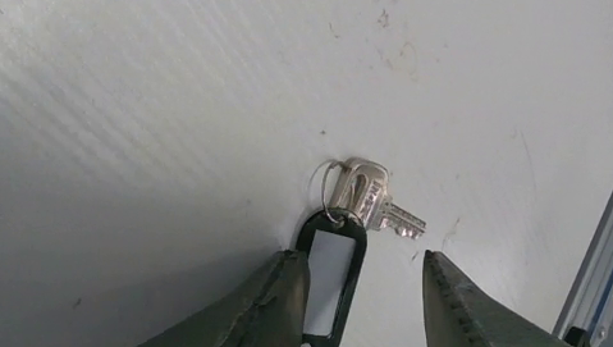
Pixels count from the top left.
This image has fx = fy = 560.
Q1. How do pixel (315,92) and pixel (113,112) compare, which is closer to the camera? Use a full sentence.
A1. Of the two, pixel (315,92) and pixel (113,112), the one nearest the camera is pixel (113,112).

Q2. Judging by depth only, is pixel (484,298) nearer to the viewer than pixel (238,208)?
A2. Yes.

Q3. Looking at this photo, what's the depth of pixel (228,245)? Use a full sentence.
A3. Pixel (228,245) lies at roughly 136 millimeters from the camera.

Q4. Depth of pixel (131,132) from the viewer? Use a full sentence.
A4. The estimated depth of pixel (131,132) from the camera is 114 millimeters.

Q5. Can you tell how far pixel (266,296) is from the camera? Use a full sentence.
A5. The depth of pixel (266,296) is 108 millimeters.

